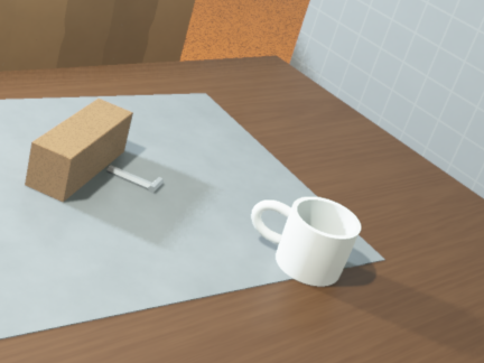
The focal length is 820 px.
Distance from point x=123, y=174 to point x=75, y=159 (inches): 3.5 inches
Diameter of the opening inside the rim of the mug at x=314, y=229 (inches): 2.4 inches
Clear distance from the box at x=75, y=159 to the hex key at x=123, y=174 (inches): 0.2 inches
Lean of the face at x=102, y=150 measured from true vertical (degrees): 0°
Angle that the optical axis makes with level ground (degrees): 29°
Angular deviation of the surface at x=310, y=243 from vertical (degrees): 0°
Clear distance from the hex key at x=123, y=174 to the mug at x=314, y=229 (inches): 4.4 inches
